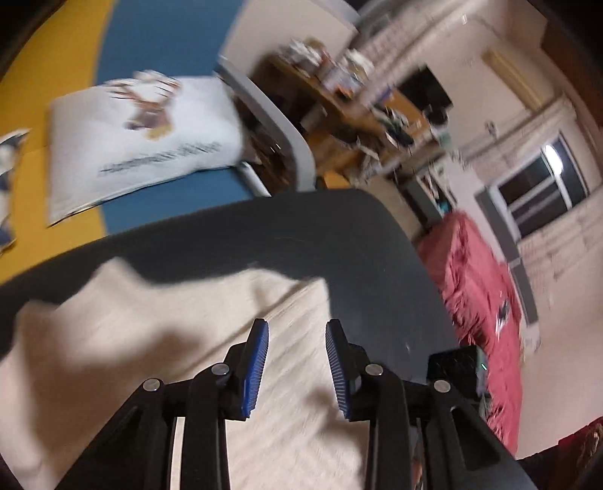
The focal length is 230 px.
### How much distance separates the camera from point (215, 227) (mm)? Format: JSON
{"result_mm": 252}

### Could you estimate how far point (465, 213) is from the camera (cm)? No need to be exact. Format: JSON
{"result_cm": 198}

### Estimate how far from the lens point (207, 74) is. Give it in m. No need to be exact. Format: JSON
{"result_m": 0.46}

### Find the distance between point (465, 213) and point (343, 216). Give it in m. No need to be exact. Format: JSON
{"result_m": 2.39}

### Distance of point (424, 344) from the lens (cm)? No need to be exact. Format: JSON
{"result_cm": 38}

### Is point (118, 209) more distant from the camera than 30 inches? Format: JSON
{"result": false}

